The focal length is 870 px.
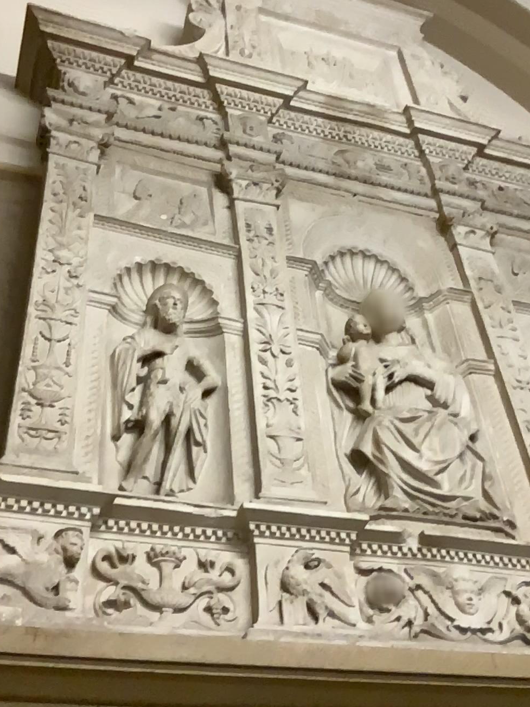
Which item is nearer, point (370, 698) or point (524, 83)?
point (370, 698)

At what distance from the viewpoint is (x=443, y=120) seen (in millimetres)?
3324

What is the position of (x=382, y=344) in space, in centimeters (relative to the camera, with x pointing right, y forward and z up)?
(34, 256, 3)

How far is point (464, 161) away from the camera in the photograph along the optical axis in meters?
3.26

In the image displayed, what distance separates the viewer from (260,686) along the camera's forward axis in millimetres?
1615

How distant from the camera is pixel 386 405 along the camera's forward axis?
7.67ft

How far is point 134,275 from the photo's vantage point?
240 centimetres

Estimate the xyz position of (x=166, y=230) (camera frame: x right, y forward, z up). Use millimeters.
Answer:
(-289, 2561, 362)

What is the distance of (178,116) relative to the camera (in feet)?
9.48

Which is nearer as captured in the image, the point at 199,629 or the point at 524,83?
the point at 199,629

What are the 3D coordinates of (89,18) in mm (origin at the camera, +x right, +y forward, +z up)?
(-617, 3018, 1174)

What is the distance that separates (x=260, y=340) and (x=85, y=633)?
989mm

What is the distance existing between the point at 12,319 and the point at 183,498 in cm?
74

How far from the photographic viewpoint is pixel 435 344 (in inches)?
103

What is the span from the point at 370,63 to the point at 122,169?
53.3 inches

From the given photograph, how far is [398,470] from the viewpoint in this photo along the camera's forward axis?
2.21 meters

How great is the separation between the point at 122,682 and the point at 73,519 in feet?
1.17

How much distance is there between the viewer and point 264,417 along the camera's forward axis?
7.09 feet

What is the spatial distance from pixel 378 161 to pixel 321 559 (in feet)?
5.53

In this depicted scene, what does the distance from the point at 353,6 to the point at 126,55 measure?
1314mm
